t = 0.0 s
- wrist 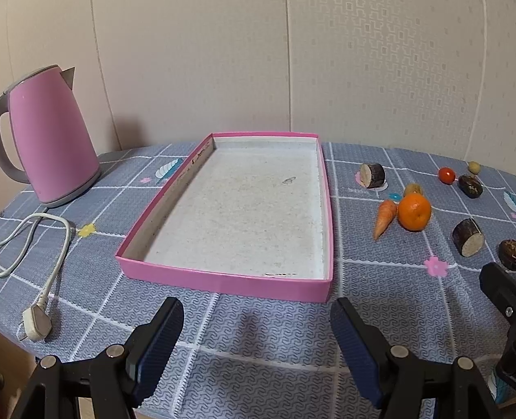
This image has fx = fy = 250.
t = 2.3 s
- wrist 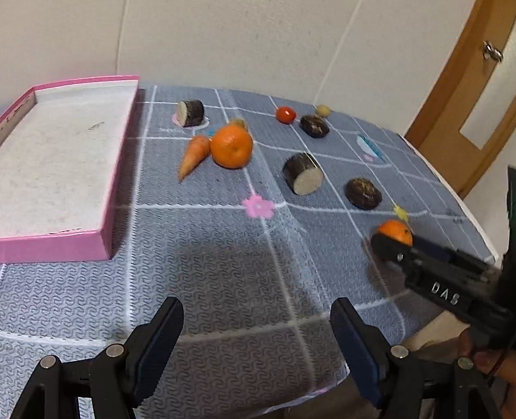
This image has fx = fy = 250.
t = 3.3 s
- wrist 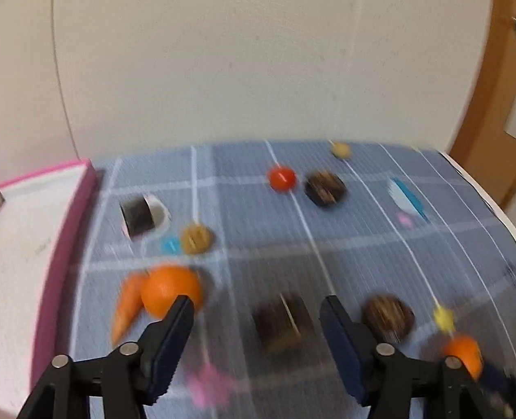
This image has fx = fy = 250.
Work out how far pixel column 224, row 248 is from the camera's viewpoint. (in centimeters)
About 20.7 centimetres.
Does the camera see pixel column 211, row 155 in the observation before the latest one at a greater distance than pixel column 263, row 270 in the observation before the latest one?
Yes.
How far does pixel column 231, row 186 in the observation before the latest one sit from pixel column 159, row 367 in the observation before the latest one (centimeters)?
About 17.3 centimetres, straight-line.
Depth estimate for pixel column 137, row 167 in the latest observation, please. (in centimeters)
29.1 centimetres from the camera.
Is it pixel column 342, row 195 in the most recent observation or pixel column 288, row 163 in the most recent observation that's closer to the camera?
It looks like pixel column 342, row 195 in the most recent observation is nearer.
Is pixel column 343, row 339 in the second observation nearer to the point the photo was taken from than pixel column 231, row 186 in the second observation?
Yes.
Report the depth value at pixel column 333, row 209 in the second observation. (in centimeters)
I'd estimate 25.1 centimetres.
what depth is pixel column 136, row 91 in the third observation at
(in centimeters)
26.7 centimetres, roughly.
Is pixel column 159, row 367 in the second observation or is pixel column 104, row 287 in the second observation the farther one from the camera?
Pixel column 104, row 287 in the second observation is further away.
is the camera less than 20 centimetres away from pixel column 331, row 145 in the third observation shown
No.
